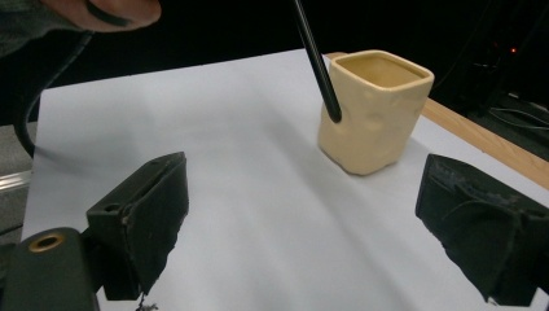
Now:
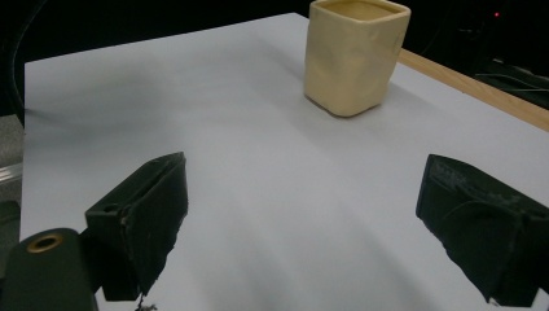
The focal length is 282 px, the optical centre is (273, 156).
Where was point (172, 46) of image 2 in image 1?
[187, 79]
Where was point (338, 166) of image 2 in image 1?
[350, 234]
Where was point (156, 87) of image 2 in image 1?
[167, 126]
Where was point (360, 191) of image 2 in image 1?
[373, 267]
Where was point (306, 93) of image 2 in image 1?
[320, 145]
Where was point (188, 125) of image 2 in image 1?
[197, 172]
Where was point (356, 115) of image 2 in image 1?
[371, 173]
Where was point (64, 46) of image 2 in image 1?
[82, 64]
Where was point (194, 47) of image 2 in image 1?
[209, 82]
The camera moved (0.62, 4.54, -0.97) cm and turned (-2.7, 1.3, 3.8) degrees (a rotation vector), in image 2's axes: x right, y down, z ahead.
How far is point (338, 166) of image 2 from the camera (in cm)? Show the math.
Match in image 1: (350, 234)
Lens distortion: small
Without the rotation = (350, 234) rotated by (2.7, -1.3, -3.8) degrees = (347, 215)
Shift in y = 215 - 166 = 49 px
Pixels from centre = 215 - 156 = 59 px
Depth = (focal length * move down - pixels from centre * move ahead) / shift = (282 * 4.54 - 59 * (-0.97)) / 49 = (1280.28 - (-57.23)) / 49 = 1337.51 / 49 = 27.3 cm
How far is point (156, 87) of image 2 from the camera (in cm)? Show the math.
Match in image 1: (167, 126)
Lens distortion: small
Without the rotation = (167, 126) rotated by (2.7, -1.3, -3.8) degrees = (157, 120)
Shift in y = 120 - 87 = 33 px
Pixels from centre = 120 - 156 = -36 px
Depth = (focal length * move down - pixels from centre * move ahead) / shift = (282 * 4.54 - (-36) * (-0.97)) / 33 = (1280.28 - 34.92) / 33 = 1245.36 / 33 = 37.7 cm
